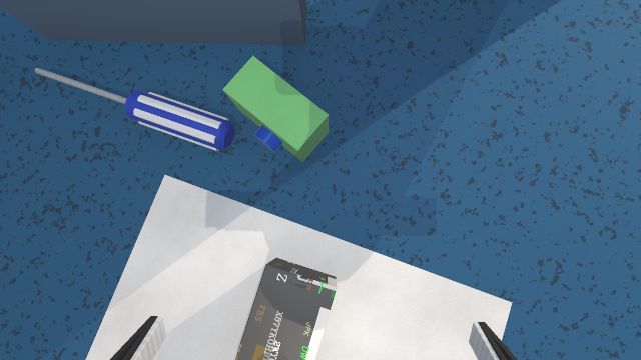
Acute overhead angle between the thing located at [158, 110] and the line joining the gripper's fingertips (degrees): 19 deg
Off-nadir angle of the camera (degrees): 8 deg
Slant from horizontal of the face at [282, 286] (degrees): 0 deg
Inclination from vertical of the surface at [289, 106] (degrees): 90 deg
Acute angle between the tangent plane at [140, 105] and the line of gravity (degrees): 82 deg
